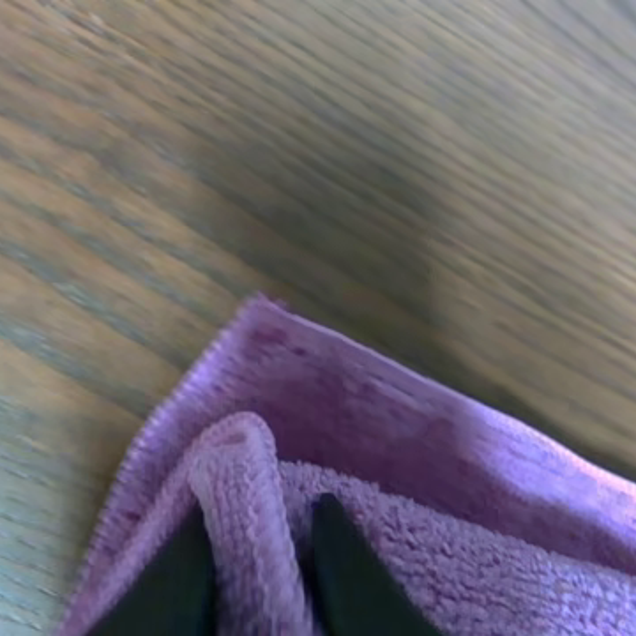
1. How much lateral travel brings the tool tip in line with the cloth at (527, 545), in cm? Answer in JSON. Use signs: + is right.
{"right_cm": 7.2}
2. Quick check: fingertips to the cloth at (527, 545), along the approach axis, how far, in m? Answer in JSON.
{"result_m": 0.041}
